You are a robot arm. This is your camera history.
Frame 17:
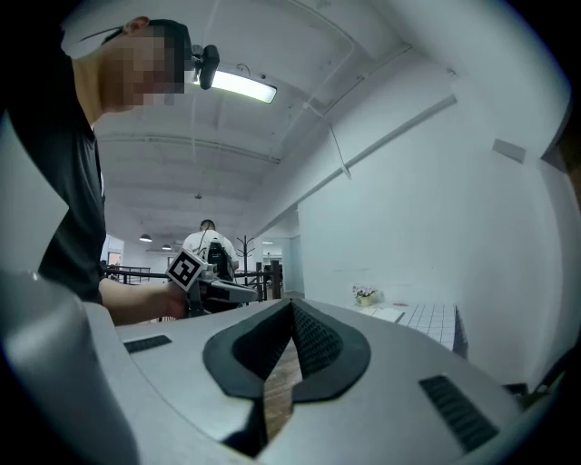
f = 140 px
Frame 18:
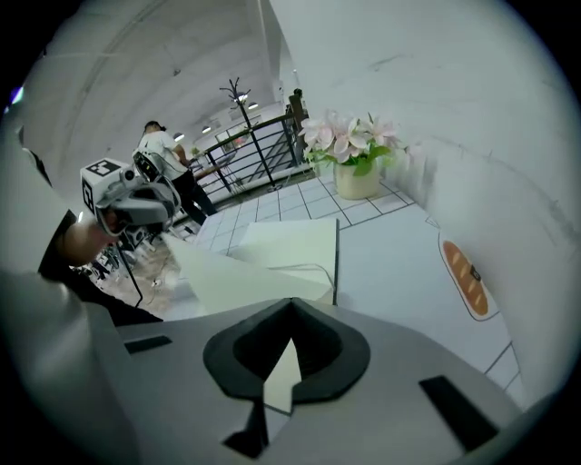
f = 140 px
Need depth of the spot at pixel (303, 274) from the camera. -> roughly 0.2 m
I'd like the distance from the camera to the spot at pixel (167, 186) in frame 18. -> roughly 0.2 m
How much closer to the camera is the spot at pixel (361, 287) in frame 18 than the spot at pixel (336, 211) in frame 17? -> 1.4 m
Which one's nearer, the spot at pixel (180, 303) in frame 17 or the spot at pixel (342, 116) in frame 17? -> the spot at pixel (180, 303) in frame 17
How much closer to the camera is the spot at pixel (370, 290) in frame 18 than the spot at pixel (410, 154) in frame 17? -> 0.7 m
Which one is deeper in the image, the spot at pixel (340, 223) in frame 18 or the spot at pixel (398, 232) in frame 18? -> the spot at pixel (340, 223) in frame 18
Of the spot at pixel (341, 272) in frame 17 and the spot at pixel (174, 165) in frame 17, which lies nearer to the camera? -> the spot at pixel (341, 272) in frame 17
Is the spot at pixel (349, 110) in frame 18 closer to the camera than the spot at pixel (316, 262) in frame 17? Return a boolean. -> true
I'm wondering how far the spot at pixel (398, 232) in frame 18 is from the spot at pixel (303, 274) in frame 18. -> roughly 0.2 m
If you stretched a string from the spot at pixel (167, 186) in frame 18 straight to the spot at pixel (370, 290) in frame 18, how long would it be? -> roughly 0.4 m
